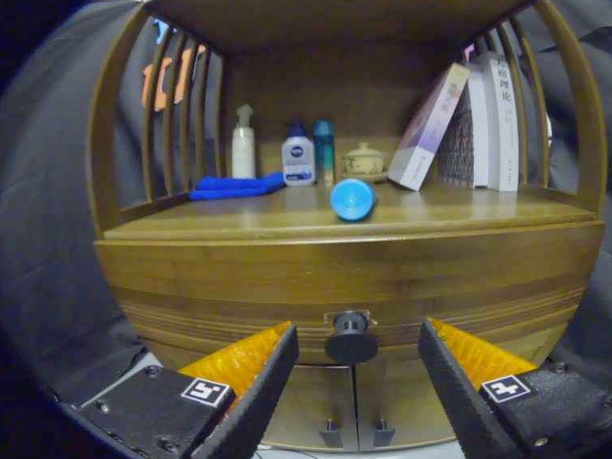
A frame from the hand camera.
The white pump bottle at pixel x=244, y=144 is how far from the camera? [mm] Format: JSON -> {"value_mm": 464}
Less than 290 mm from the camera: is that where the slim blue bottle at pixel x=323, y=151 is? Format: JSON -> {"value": false}
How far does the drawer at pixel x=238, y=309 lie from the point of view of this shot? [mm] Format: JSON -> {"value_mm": 204}
